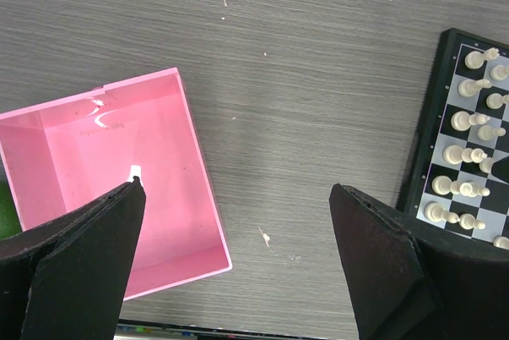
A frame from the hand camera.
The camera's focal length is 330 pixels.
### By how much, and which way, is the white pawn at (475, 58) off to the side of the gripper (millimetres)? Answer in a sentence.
The lateral move that lines the hand up with the white pawn at (475, 58) is 238 millimetres right.

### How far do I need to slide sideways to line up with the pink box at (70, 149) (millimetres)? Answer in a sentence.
To be in line with the pink box at (70, 149), the fingertips should slide 168 millimetres left.

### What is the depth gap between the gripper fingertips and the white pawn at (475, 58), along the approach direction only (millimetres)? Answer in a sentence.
The white pawn at (475, 58) lies ahead of the gripper tips, along the gripper axis, by 202 millimetres.

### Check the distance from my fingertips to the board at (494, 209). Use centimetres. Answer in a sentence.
From the end effector fingertips to the board at (494, 209) it is 32.6 centimetres.

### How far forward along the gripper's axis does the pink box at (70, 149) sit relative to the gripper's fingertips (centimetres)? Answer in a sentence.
Counting only the direction the gripper points, the pink box at (70, 149) is ahead of the jaw tips by 12.8 centimetres.

